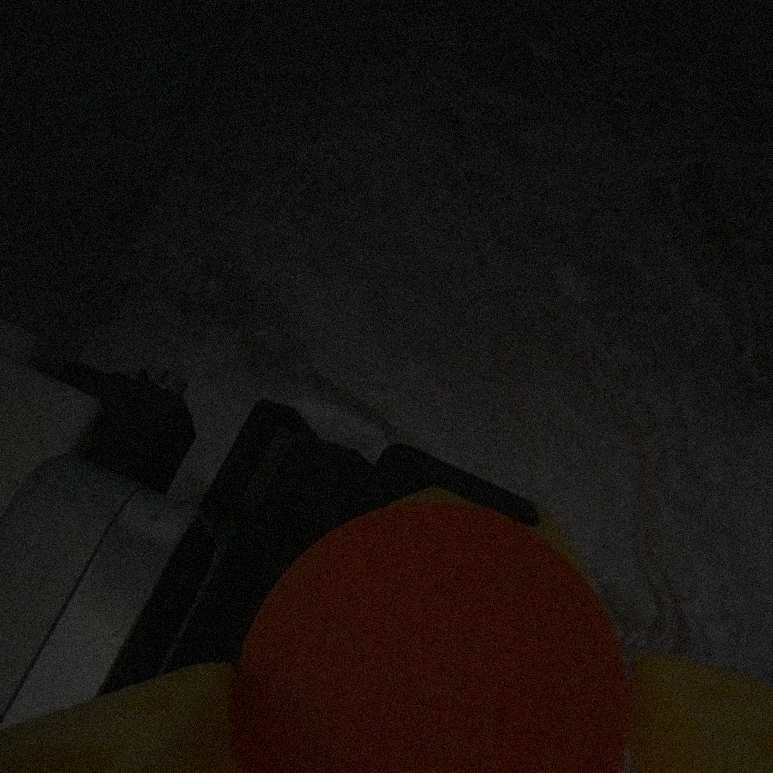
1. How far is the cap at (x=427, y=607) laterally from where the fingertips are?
0.1 centimeters left
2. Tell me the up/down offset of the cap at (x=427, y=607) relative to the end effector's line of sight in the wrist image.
1.5 centimeters up
